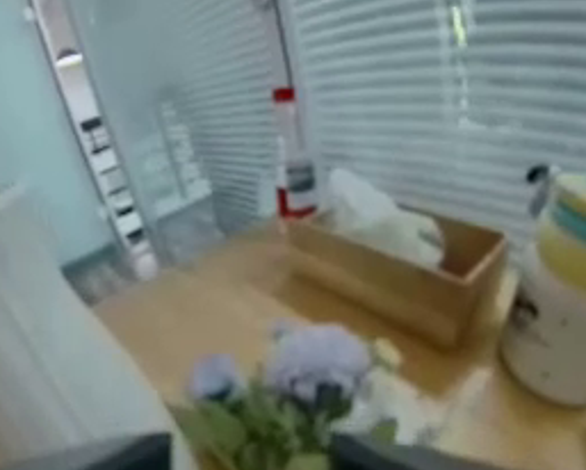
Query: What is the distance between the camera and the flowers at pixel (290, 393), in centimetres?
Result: 18.5 cm.
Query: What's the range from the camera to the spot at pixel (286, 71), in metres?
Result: 0.534 m.
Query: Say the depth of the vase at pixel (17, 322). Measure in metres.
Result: 0.096 m.
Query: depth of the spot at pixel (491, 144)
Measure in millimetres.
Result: 371 mm.
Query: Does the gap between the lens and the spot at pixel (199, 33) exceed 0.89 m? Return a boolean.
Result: False
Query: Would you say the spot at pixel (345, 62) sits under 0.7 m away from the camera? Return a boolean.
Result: True
